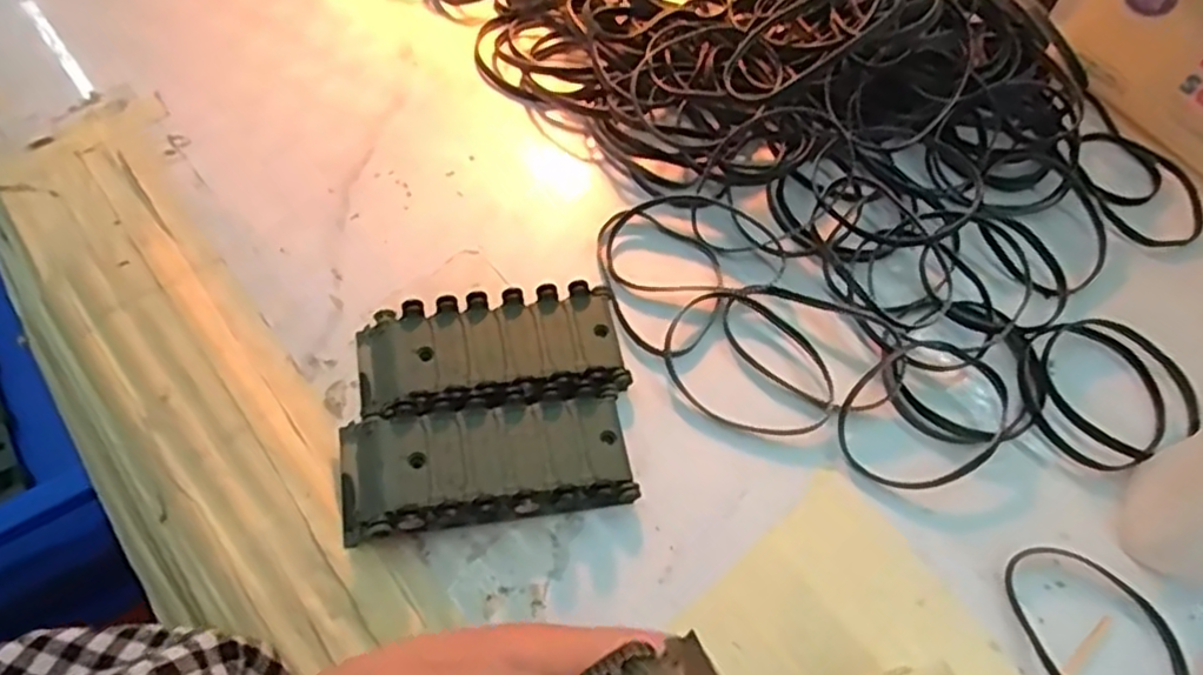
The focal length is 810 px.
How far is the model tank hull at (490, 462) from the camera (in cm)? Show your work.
Edges: (340, 485), (623, 441)
Actual size ≈ 9.9 cm
Size in the image = √((623 - 340)² + (485 - 441)²) = 286 px
Distance = focal length × actual size / size in the image = 810 × 9.9 / 286 = 28.0 cm
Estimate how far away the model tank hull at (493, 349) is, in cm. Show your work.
Edges: (357, 363), (616, 335)
Actual size ≈ 9.7 cm
Size in the image = √((616 - 357)² + (363 - 335)²) = 261 px
Distance = focal length × actual size / size in the image = 810 × 9.7 / 261 = 30.1 cm
